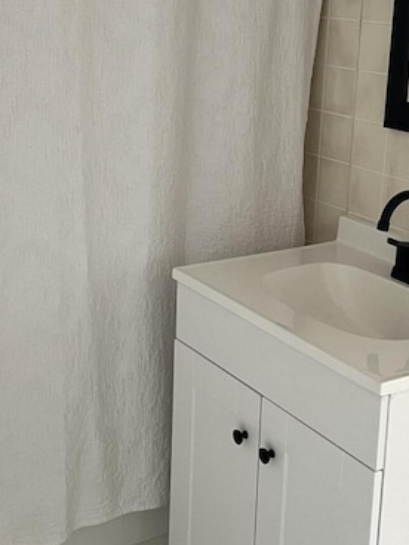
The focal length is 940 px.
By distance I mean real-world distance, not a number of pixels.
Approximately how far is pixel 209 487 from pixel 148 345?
1.14ft

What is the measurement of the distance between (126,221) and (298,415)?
60 centimetres

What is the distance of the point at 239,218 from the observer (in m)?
2.32

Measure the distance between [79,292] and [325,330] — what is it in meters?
0.59

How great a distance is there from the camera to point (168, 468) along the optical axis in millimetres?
2387

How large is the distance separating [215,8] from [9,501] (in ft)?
3.94

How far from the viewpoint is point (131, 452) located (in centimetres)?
231

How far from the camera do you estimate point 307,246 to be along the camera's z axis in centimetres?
234

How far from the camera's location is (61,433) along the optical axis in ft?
7.11

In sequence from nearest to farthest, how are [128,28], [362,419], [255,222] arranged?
1. [362,419]
2. [128,28]
3. [255,222]

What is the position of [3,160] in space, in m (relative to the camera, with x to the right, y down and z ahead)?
(-0.41, -0.23, 1.92)

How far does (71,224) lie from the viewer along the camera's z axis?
2.04 meters

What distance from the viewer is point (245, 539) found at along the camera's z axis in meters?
2.05

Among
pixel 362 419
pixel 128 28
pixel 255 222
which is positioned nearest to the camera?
pixel 362 419

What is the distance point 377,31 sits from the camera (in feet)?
7.15

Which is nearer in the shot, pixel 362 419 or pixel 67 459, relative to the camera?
pixel 362 419

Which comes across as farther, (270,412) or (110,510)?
(110,510)

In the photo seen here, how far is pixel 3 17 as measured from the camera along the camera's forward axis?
184 cm

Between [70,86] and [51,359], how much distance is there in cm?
60

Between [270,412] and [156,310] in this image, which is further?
[156,310]

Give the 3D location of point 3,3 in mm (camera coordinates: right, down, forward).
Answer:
(-402, -537, 1832)

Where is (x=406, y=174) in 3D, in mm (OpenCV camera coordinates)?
(462, -226, 2162)

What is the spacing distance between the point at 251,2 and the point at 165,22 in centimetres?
24
